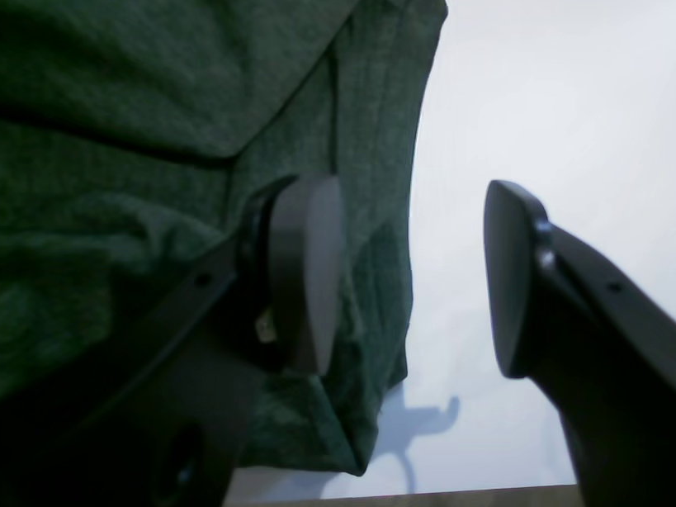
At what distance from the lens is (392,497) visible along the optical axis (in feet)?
0.670

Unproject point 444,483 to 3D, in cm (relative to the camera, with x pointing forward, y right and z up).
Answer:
(21.1, 5.1, -11.0)

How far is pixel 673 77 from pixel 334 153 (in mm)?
176

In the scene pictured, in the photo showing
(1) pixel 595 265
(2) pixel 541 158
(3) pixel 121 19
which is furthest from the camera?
(2) pixel 541 158

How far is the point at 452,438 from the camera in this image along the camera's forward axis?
0.207 m

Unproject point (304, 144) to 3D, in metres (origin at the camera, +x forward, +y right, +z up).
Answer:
(0.150, -0.010, 0.035)

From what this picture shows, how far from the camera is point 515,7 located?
172 mm

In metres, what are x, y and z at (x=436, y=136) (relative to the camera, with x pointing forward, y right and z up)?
(0.177, 0.039, 0.047)

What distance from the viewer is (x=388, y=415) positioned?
7.74 inches

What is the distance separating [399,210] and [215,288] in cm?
10.3

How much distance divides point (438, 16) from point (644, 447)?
0.159 m

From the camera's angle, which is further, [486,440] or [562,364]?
[486,440]

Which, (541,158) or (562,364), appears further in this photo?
(541,158)

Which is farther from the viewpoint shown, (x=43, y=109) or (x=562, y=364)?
(x=43, y=109)

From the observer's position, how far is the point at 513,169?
0.614 feet

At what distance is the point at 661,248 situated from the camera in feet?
0.710

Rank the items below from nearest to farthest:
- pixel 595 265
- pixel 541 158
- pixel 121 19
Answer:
pixel 595 265 → pixel 121 19 → pixel 541 158

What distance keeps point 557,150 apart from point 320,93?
110mm

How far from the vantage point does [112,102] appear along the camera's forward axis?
142mm

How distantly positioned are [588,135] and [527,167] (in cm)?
3.5

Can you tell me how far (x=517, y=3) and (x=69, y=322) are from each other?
190 millimetres

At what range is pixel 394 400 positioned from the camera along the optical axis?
0.196 metres

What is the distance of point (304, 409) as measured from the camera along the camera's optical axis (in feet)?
0.499
